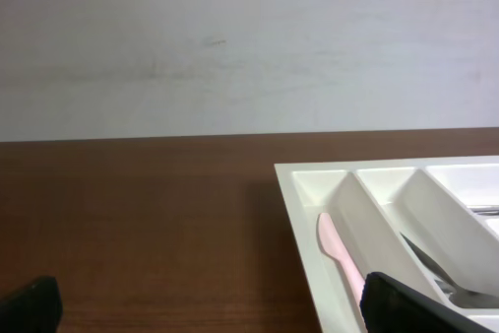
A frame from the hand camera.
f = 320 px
Measured from the fingertips in the gripper frame, the large metal spoon near column 467, row 299 lies 22.0 cm right, 14.2 cm down and 13.0 cm forward.
